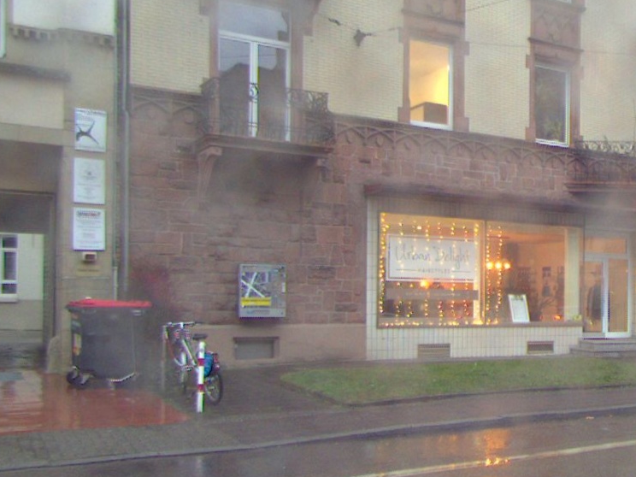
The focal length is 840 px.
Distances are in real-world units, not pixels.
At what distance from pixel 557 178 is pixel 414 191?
4.10 metres

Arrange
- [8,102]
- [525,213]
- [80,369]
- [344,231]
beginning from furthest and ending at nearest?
[525,213], [344,231], [8,102], [80,369]

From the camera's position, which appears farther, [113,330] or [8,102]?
[8,102]

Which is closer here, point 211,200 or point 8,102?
point 8,102

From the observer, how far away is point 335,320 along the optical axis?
1813 centimetres

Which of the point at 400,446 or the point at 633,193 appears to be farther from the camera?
the point at 633,193

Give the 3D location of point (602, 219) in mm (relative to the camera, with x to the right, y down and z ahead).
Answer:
(7293, -528, 20968)

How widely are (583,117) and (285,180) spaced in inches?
321

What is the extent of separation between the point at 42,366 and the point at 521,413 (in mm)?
8878

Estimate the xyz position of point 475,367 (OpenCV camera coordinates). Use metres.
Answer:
(2.65, 2.10, 14.10)

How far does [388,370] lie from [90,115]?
6.97 m

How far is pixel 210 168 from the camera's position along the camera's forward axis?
1734 cm

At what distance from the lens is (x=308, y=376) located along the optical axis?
13323 mm

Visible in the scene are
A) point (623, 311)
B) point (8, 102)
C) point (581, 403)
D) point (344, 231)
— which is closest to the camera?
point (581, 403)

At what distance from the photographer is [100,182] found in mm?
16430

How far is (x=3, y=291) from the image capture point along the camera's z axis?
37.6 m

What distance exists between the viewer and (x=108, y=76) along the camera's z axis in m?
16.8

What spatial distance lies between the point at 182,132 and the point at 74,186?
7.23ft

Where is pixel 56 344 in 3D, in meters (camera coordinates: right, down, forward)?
(-4.42, 1.82, 16.05)

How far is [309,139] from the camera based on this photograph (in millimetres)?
17066

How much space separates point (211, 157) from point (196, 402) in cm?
697

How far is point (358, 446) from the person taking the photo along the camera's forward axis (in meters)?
18.0

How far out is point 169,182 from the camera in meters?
17.1
